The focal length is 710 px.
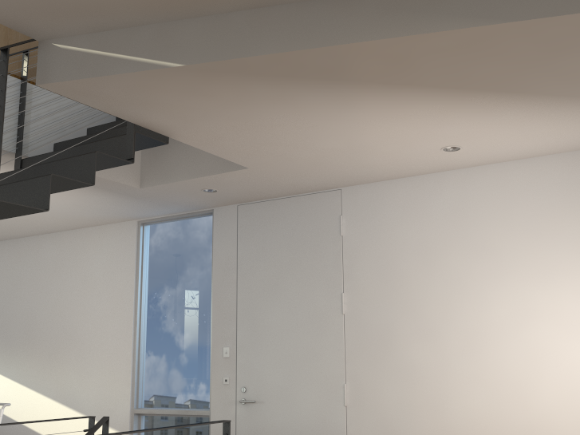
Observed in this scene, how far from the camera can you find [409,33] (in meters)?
2.64

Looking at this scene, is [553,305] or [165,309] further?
[165,309]

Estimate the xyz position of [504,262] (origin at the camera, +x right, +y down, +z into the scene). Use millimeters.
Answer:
(1285, 267, 4190)

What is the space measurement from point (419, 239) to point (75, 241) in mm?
3216

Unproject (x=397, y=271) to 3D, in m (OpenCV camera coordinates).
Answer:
(0.70, 0.35, 4.55)

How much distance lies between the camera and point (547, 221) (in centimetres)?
409

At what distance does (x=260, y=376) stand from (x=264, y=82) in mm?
2554

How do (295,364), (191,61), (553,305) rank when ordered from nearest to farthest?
(191,61) < (553,305) < (295,364)

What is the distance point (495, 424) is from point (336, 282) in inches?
53.9

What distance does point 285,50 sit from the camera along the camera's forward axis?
2.78 metres

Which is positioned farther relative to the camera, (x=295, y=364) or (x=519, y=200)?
(x=295, y=364)

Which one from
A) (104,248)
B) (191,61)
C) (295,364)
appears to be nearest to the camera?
(191,61)

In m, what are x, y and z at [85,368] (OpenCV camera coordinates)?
(-1.69, 1.25, 5.92)

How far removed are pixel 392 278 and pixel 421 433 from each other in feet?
3.17

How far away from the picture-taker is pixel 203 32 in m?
2.91

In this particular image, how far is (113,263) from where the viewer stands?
19.5 ft

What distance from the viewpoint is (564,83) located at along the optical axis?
3.09 metres

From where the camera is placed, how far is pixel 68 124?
442cm

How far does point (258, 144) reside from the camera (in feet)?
12.9

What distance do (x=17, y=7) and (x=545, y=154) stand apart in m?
2.93

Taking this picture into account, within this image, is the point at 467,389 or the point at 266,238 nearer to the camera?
the point at 467,389

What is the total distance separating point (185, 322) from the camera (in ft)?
18.1

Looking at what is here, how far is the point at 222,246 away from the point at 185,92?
2.32 metres
